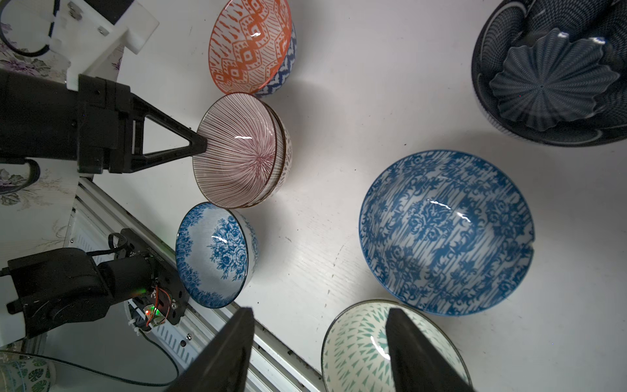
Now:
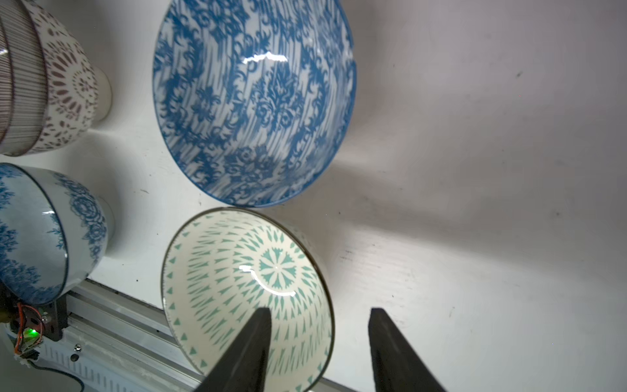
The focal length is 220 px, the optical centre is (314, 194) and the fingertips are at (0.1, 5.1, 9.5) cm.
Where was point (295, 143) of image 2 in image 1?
[439, 256]
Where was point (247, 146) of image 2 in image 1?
[398, 245]
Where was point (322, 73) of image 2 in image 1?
[478, 219]
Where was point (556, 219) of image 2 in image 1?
out of view
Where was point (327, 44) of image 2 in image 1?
[496, 211]
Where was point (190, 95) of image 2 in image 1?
[376, 207]
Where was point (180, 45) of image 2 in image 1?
[386, 181]
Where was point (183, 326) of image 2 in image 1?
[331, 382]
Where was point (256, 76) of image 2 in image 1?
[417, 199]
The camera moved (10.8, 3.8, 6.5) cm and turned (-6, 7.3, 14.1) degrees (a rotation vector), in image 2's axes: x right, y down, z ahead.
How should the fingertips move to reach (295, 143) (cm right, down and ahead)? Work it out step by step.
In image 1: (439, 256)
Lens distortion: small
With the camera's turn undone = (439, 256) rotated by (6, -7.3, -14.1) degrees = (410, 203)
Parallax in x = 410 - 295 = 115 px
Pixels from centre = 410 - 314 = 96 px
Depth = (focal length × move right - pixels from centre × move ahead) / parallax = (220 × 10.8 - 96 × 6.5) / 115 = (2376 - 624) / 115 = 1752 / 115 = 15.2 cm
Right of the camera ≈ -1.3 cm
Down from the camera ≈ -3.3 cm
Offset = (right, down, depth) - fingertips = (-1.3, -3.3, 15.2) - (0.1, 5.1, 9.5) = (-1.4, -8.4, 5.7) cm
Is that point where the fingertips would close? no
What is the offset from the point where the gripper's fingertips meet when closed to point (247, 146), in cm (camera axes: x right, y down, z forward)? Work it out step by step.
In image 1: (398, 245)
Lens distortion: small
With the camera's turn undone = (398, 245) rotated by (6, -7.3, -14.1) degrees = (373, 202)
Parallax in x = 373 - 247 = 126 px
Pixels from centre = 373 - 314 = 59 px
Depth = (focal length × move right - pixels from centre × move ahead) / parallax = (220 × 10.8 - 59 × 6.5) / 126 = (2376 - 383.5) / 126 = 1992.5 / 126 = 15.8 cm
Right of the camera ≈ -4.8 cm
Down from the camera ≈ -3.3 cm
Offset = (right, down, depth) - fingertips = (-4.8, -3.3, 15.8) - (0.1, 5.1, 9.5) = (-4.9, -8.4, 6.3) cm
Is that point where the fingertips would close? no
